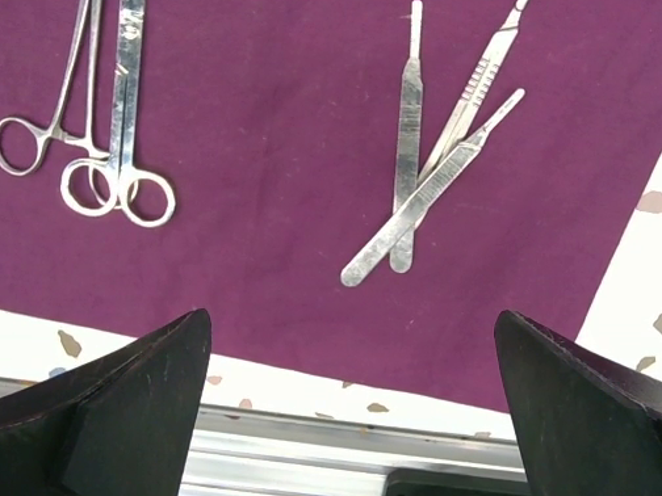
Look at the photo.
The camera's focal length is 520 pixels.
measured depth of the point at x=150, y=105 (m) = 0.24
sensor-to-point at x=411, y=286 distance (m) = 0.26
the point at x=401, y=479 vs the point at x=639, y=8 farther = point at x=401, y=479
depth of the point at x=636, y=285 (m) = 0.26
